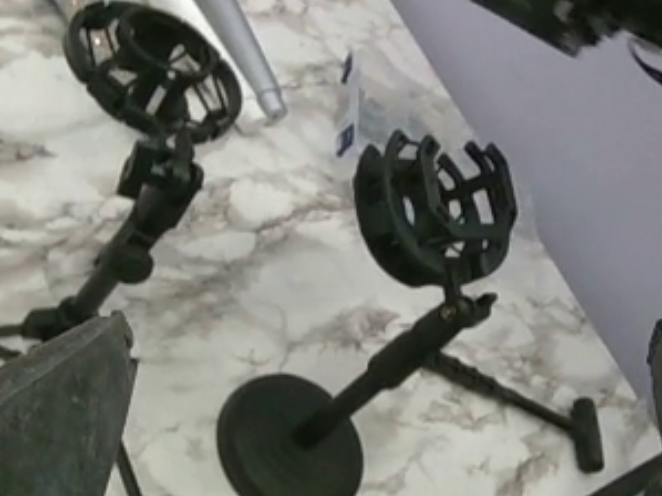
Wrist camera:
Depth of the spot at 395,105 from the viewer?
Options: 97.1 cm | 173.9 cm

97.1 cm

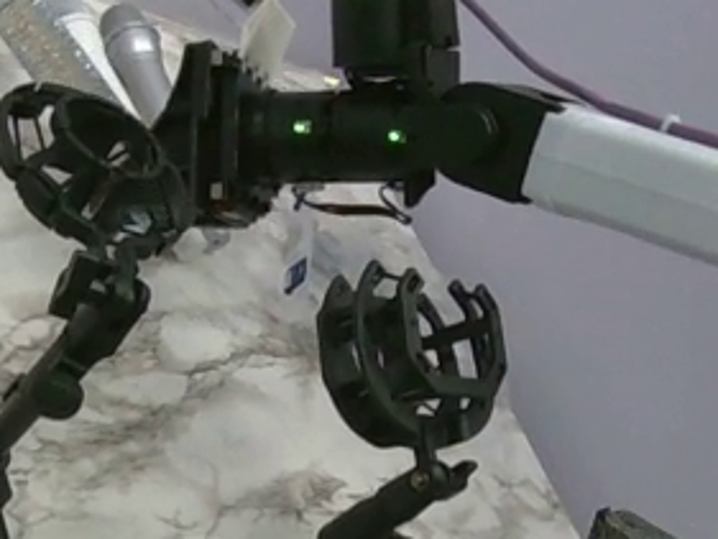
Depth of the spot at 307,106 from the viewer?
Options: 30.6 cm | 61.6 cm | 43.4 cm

61.6 cm

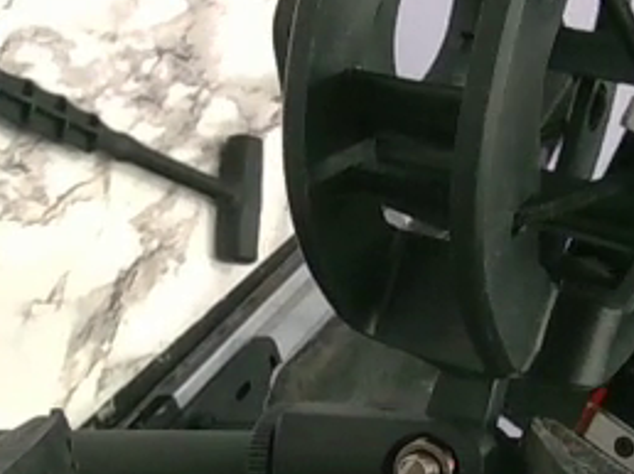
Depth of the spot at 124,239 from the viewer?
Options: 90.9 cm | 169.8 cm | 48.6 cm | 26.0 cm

48.6 cm

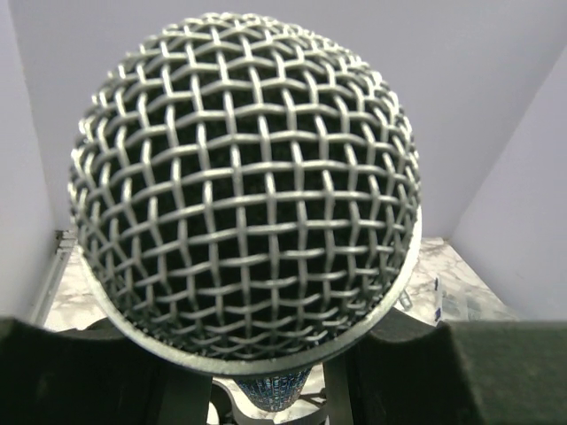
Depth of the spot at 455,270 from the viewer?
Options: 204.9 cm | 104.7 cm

104.7 cm

